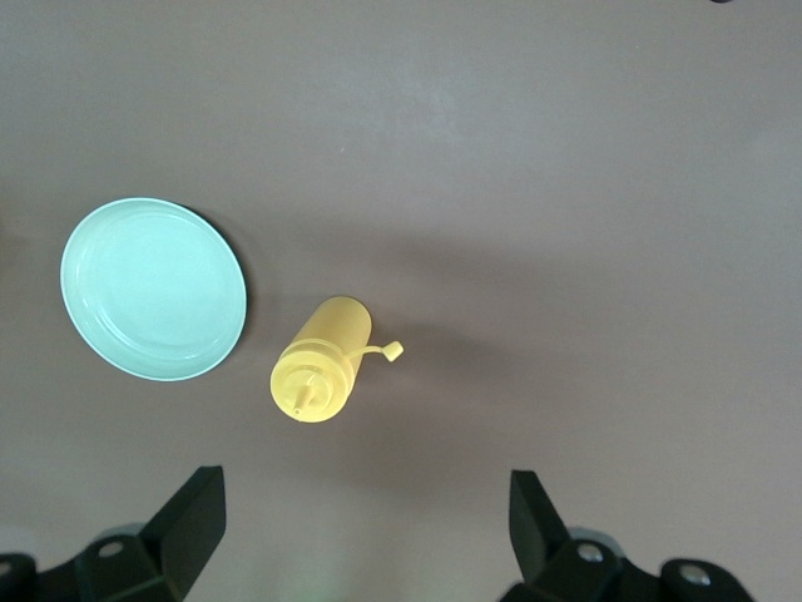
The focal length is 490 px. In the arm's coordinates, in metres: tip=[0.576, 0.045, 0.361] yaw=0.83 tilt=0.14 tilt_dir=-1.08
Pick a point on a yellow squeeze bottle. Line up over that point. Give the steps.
Yellow squeeze bottle: pixel (320, 361)
Spot straight below the gripper: (405, 276)
Error right in the picture ≈ -0.060 m
Error up in the picture ≈ -0.035 m
Picture right, in the arm's axes = (cos(yaw), sin(yaw)) = (cos(0.83), sin(0.83)) = (0.675, 0.738)
Picture up, in the arm's axes = (-sin(yaw), cos(yaw)) = (-0.738, 0.675)
Move = error right × picture right + error up × picture up = -0.060 × (0.675, 0.738) + (-0.035) × (-0.738, 0.675) = (-0.015, -0.068) m
New position = tip + move = (0.576, 0.045) + (-0.015, -0.068) = (0.561, -0.023) m
Length of the move = √((-0.015)² + (-0.068)²) = 0.070 m
Lined up before the move (within 0.02 m)? 0.070 ≥ 0.02, so no
